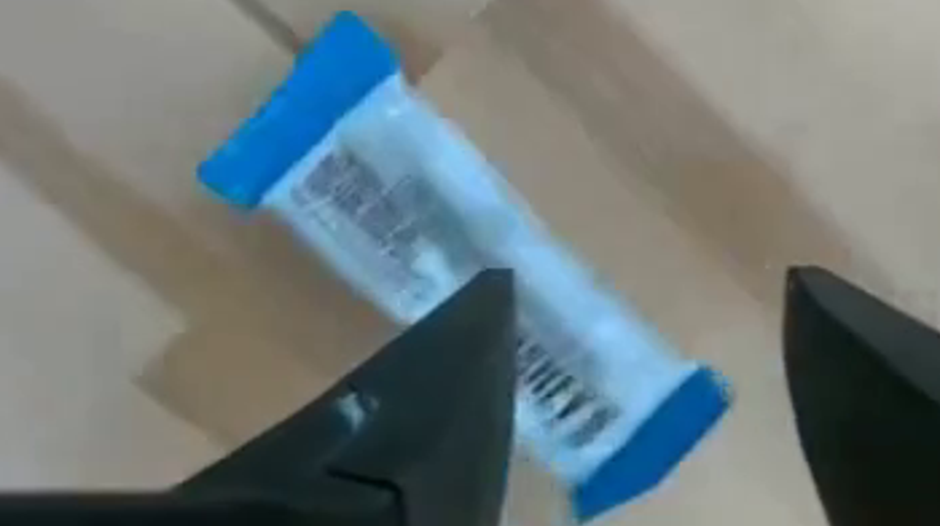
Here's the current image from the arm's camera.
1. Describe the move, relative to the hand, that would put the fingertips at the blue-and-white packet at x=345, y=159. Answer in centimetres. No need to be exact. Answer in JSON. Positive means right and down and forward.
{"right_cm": -5, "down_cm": -1, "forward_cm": 3}
